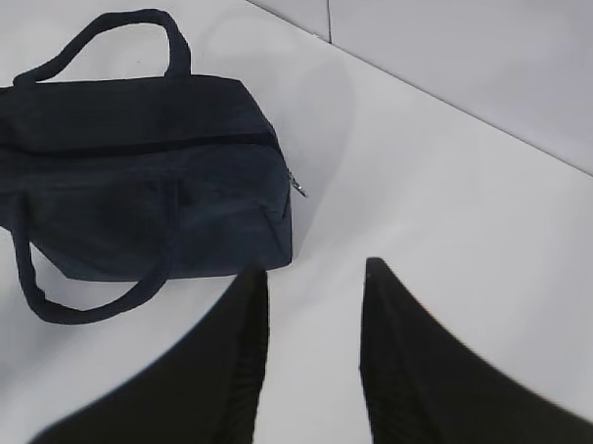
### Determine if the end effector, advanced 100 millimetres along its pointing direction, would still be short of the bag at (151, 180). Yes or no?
Yes

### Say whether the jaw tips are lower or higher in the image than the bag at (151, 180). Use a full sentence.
The jaw tips are lower in the image.

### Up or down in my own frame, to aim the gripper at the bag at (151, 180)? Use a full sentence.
To aim directly at the bag at (151, 180), the end effector must shift, in its own frame, down.

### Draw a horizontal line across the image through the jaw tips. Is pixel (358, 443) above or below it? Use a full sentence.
Pixel (358, 443) appears below the jaw tips in the image.

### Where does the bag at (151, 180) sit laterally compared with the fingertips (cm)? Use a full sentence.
The TCP must translate sideways to align with the bag at (151, 180), by 10.9 centimetres left.

